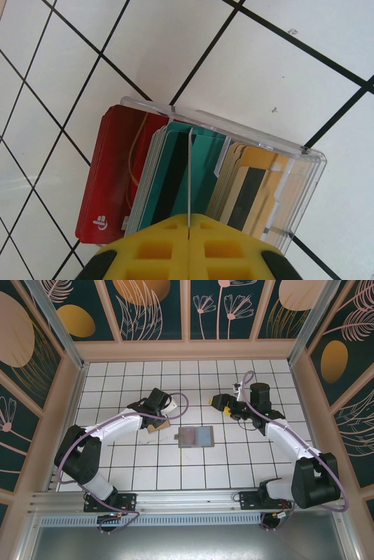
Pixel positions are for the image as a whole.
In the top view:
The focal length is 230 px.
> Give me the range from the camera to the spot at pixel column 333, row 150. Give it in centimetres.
Estimated at 14.2 centimetres.
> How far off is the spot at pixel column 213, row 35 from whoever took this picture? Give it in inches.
Depth: 6.9 inches.
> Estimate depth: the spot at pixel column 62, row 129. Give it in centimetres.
I'd say 26.6 centimetres.
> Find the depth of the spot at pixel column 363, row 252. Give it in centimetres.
It's about 13.7 centimetres away.
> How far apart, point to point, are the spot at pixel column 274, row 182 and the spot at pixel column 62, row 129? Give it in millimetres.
They're about 239 millimetres apart.
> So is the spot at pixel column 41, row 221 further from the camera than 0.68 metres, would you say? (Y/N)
N.
